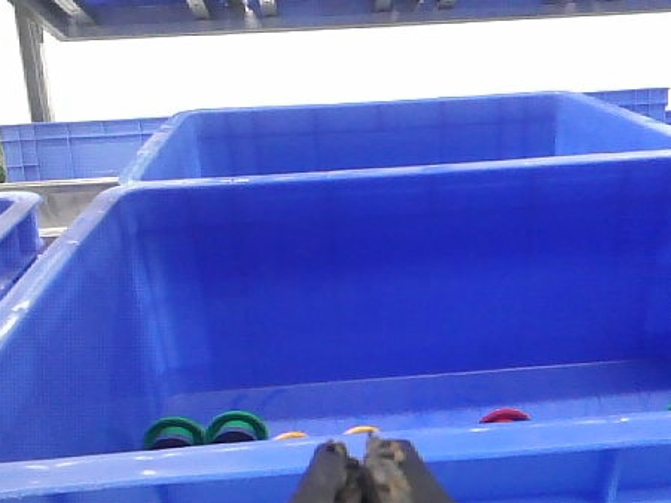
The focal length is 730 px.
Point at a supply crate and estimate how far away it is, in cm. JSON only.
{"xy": [588, 293], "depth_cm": 53.6}
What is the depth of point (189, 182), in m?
0.482
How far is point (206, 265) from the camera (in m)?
0.501
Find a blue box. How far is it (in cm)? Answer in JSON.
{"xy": [264, 140], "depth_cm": 79.4}
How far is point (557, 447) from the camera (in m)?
0.206
